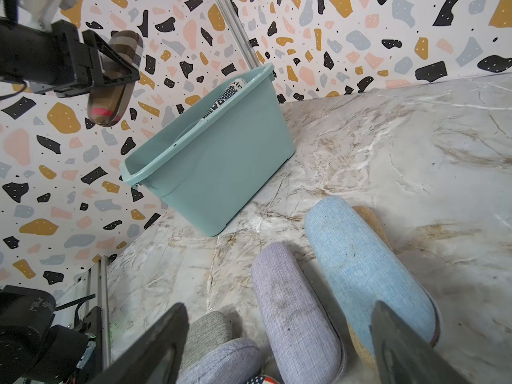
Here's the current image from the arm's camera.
From the fingertips, the distance to the teal tub at column 209, row 160 comes to 30.7 centimetres.
From the fingertips, the distance to the lavender case at column 292, row 309 comes to 13.4 centimetres.
